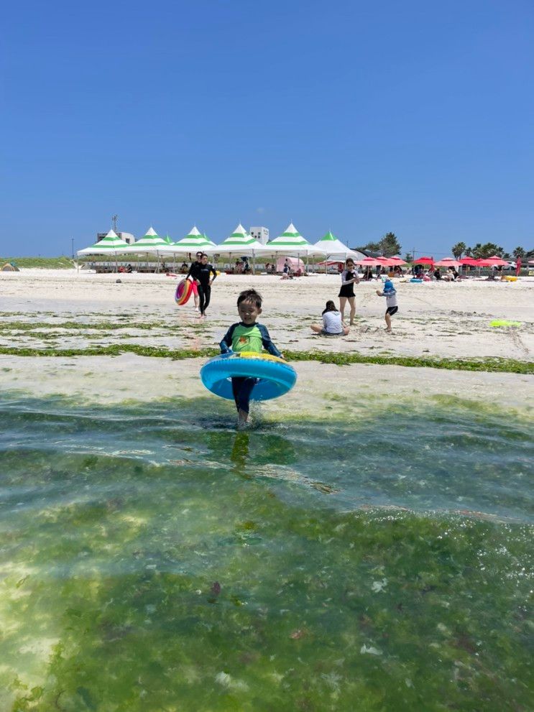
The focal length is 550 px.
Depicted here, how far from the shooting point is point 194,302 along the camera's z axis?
20797 millimetres

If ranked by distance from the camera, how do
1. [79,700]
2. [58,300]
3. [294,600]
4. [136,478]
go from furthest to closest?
[58,300], [136,478], [294,600], [79,700]

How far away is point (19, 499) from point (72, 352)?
19.9 feet

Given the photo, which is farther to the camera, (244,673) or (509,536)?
(509,536)

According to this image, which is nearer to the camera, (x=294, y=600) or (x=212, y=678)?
(x=212, y=678)

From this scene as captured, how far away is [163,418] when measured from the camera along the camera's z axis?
19.1 feet

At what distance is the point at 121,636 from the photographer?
8.13ft

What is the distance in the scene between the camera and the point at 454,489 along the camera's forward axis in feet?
13.5

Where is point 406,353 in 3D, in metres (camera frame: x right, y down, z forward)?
(2.69, -0.06, 10.54)

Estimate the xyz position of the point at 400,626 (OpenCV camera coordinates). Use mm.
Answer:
(633, 1279, 2582)

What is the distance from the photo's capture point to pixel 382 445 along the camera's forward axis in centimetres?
507

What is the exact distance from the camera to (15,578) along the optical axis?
287 cm

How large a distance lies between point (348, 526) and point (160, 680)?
5.15 ft

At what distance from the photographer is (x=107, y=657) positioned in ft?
7.73

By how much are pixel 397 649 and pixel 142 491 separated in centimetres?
214

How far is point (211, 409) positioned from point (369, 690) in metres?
4.25

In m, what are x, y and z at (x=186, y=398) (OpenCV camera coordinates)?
(-0.99, 0.52, 6.71)

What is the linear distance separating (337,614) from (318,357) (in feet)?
23.1

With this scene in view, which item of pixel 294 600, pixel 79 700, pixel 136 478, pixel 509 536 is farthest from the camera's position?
pixel 136 478

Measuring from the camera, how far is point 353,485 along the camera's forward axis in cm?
412

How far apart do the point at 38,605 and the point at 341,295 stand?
11750 millimetres

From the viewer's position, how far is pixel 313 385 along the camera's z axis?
757 centimetres

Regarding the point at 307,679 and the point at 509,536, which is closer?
the point at 307,679
